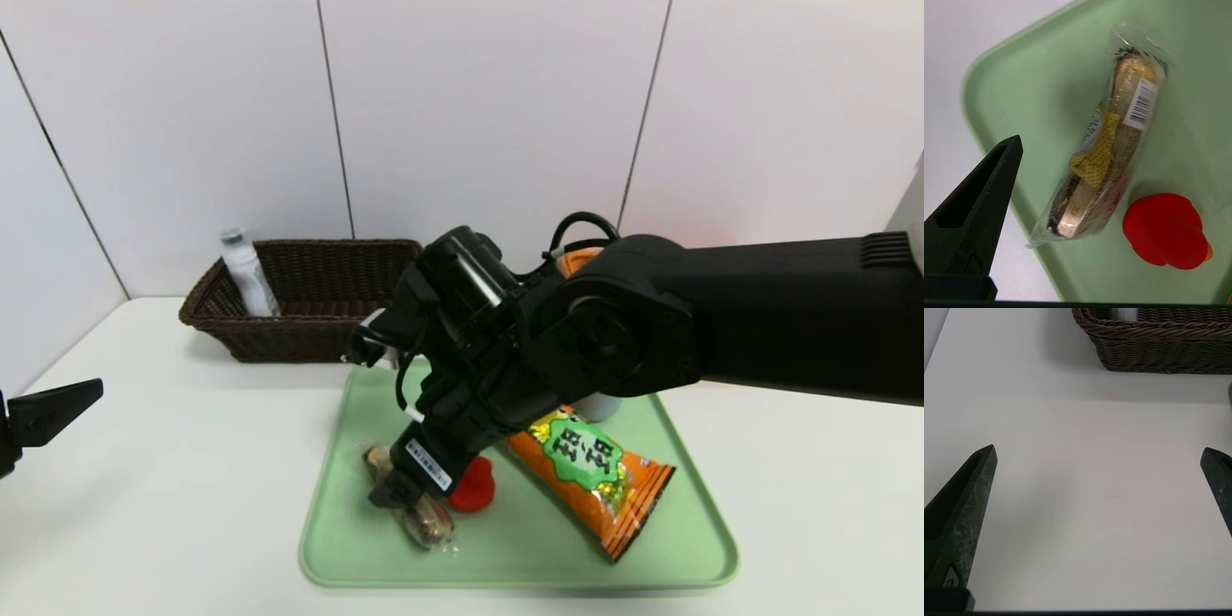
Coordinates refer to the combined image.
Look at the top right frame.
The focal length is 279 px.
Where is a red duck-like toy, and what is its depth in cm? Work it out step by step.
Position in the image: (1166, 231)
Endpoints: (1151, 195), (1176, 268)
Size in the image = sqrt((1176 - 1151)^2 + (268 - 195)^2) = 77 px
True size: about 4.3 cm
Distance = focal length * true size / size in the image = 279 * 4.3 / 77 = 15.6 cm
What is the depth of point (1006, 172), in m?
0.10
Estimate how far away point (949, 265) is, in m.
0.06
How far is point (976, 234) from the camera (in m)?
0.08
